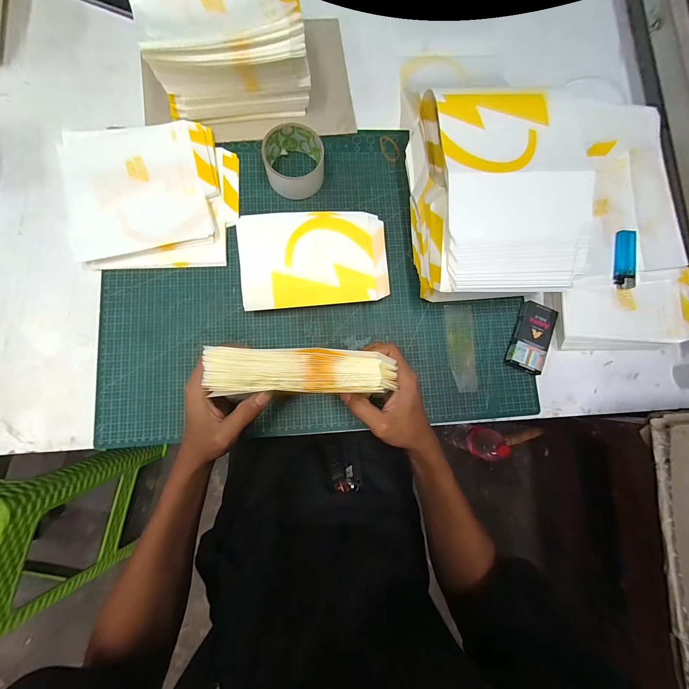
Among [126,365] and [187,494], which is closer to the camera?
[187,494]

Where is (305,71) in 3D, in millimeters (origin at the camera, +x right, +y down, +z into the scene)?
(-54, -371, 408)

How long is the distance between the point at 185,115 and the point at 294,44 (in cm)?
18.1

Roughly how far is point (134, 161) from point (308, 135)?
241 mm

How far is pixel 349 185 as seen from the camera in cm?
45.2

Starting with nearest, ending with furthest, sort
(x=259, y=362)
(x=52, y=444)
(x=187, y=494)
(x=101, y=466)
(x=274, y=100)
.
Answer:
(x=259, y=362) → (x=187, y=494) → (x=52, y=444) → (x=274, y=100) → (x=101, y=466)

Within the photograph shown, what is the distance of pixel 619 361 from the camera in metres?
0.446

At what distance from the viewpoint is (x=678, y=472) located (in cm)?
33.7

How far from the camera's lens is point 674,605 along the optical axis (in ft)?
1.082

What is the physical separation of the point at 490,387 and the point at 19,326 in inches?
25.05

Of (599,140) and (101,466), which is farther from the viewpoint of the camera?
(101,466)

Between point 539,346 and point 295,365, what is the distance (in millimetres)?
346

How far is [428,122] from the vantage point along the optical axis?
383 mm

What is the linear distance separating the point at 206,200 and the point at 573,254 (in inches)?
18.91

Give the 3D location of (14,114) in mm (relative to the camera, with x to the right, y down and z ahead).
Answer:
(-464, -323, 421)

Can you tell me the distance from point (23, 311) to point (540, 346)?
69.6cm

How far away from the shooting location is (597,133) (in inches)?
17.69

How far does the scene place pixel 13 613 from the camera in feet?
1.981

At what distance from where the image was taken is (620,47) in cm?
55.2

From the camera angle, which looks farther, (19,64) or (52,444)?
(19,64)

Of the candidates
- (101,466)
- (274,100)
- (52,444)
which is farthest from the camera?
(101,466)

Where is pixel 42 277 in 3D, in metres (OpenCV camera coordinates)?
(-0.401, -0.089, 0.398)

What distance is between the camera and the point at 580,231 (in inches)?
14.11
